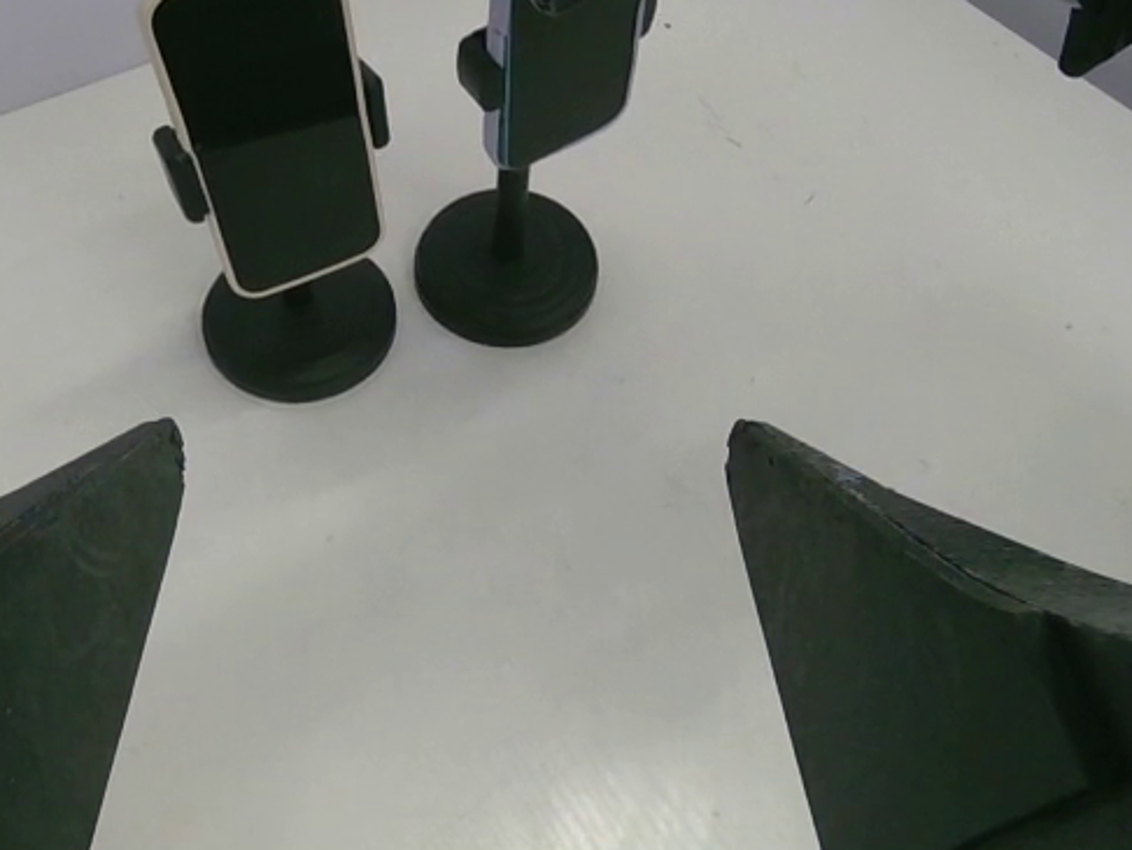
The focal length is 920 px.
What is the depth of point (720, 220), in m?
0.605
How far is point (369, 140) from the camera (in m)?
0.388
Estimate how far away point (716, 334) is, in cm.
55.1
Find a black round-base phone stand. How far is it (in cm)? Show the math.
Location: (508, 261)
Endpoints: (435, 318), (578, 221)
Size in pixels = √((578 − 435)² + (318 − 221)²) = 173 px
Real size ≈ 11.1 cm
Depth = focal length × real size ÷ size in pixels = 920 × 11.1 ÷ 173 = 59.0 cm
